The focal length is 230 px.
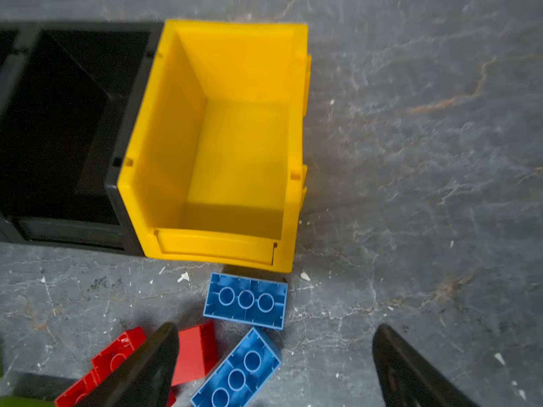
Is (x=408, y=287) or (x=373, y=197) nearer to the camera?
(x=408, y=287)

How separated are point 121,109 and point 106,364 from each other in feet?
0.789

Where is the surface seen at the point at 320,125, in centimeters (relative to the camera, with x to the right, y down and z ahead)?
(5.2, -7.9, 24.4)

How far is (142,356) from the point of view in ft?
0.237

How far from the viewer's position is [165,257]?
0.186 metres

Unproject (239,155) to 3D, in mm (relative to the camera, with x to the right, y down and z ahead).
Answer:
(-33, -47, 236)

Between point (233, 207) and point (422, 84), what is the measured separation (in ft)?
0.794

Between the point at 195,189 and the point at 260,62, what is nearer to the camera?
the point at 260,62

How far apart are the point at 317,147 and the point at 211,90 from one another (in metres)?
0.125

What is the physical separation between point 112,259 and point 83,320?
0.173ft

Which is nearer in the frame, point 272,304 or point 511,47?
point 272,304

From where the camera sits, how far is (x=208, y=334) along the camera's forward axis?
18.7cm

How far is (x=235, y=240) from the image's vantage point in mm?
175

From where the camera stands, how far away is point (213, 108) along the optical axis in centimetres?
25.2

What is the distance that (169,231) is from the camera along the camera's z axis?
7.05 inches

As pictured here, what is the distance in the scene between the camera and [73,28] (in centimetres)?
20.2

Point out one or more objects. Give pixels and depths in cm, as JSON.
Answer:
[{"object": "yellow bin", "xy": [162, 141], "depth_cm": 18.5}]

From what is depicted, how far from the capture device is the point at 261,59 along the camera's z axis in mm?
201
